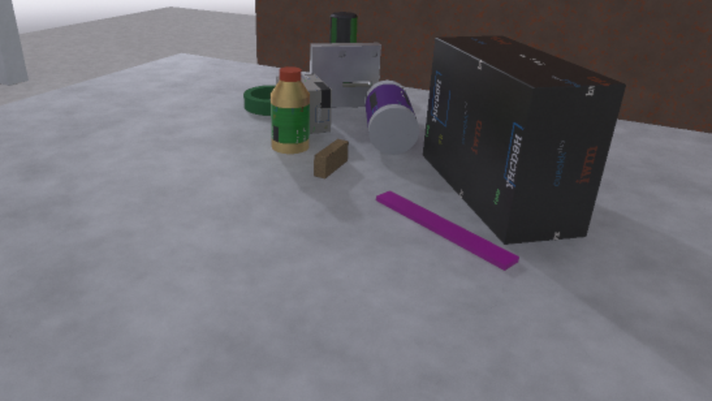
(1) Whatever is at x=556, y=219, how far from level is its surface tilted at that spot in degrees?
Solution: approx. 90°
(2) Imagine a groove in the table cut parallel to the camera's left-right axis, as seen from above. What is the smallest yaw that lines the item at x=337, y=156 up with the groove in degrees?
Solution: approx. 65°
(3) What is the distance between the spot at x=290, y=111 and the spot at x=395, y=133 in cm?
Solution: approx. 14.6 centimetres
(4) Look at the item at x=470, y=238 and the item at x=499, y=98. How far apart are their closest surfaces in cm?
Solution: approx. 1.4 centimetres
